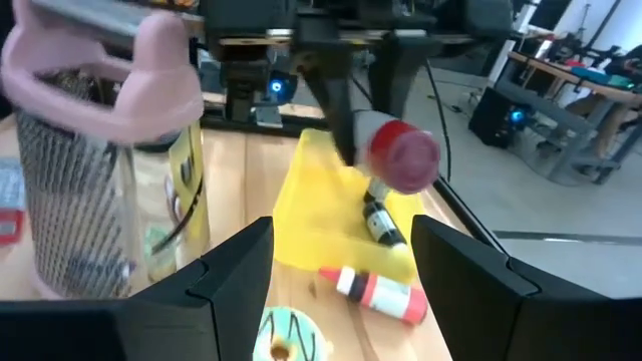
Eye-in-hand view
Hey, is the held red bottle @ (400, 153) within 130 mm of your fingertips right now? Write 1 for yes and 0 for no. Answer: 1
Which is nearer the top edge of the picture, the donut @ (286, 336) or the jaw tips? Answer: the jaw tips
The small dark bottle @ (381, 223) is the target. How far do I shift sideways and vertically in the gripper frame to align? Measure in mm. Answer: right 74 mm and down 157 mm
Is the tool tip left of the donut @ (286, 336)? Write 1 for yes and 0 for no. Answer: 0
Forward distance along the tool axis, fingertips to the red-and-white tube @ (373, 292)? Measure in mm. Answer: 188 mm
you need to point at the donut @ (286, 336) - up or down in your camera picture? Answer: down
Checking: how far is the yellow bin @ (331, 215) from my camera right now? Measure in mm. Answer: 485 mm
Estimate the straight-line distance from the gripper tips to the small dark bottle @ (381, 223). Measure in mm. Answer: 344 mm
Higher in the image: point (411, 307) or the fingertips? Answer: the fingertips
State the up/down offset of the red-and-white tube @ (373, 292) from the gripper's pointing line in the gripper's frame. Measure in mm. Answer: down 182 mm
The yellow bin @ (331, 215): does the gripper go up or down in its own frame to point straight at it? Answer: down
